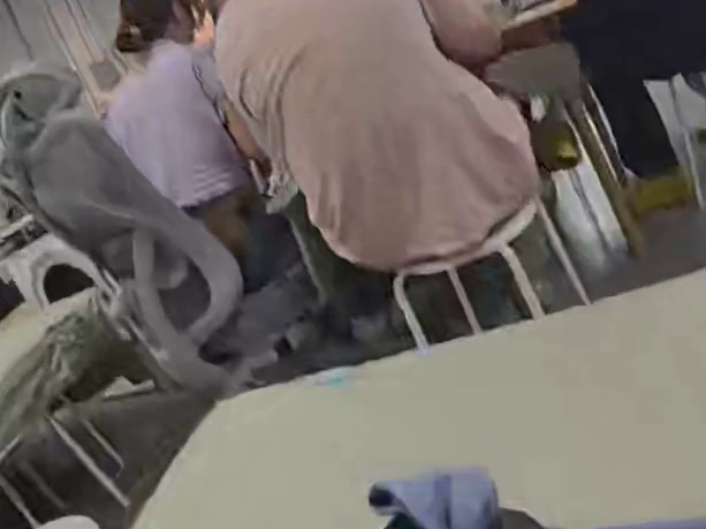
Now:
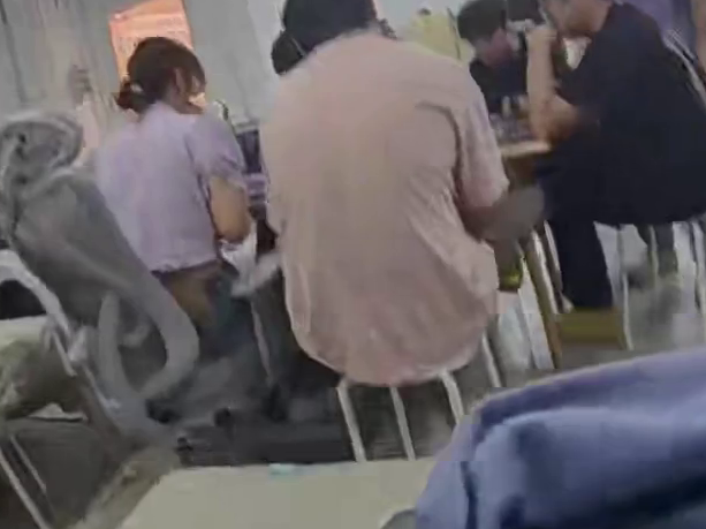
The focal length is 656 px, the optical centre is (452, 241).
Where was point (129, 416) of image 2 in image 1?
[183, 364]
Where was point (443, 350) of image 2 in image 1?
[493, 221]
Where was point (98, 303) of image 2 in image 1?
[129, 251]
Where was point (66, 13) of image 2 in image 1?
[80, 13]
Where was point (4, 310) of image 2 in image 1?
[54, 294]
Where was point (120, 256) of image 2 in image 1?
[142, 195]
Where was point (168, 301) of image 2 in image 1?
[202, 234]
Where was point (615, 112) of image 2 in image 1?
out of view
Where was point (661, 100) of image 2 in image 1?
out of view
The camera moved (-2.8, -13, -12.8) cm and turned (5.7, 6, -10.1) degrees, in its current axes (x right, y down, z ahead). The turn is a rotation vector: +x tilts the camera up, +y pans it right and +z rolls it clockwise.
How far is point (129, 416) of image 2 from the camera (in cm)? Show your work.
Match in image 1: (183, 364)
Lens distortion: too large to triangulate
Depth by eye: about 143.7 cm
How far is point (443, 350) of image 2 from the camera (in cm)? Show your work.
Match in image 1: (493, 221)
Lens distortion: small
With the camera's turn undone = (493, 221) rotated by (-5.7, -6, 10.1) degrees = (422, 288)
Disparity in y = 288 - 350 = -62 px
Pixels from centre = 288 - 241 = 47 px
Depth = (focal length * move down - pixels from centre * move ahead) / disparity = (656 * (-13) - 47 * (-12.8)) / (-62) = (-8528 - (-601.6)) / (-62) = -7926.4 / (-62) = 127.8 cm
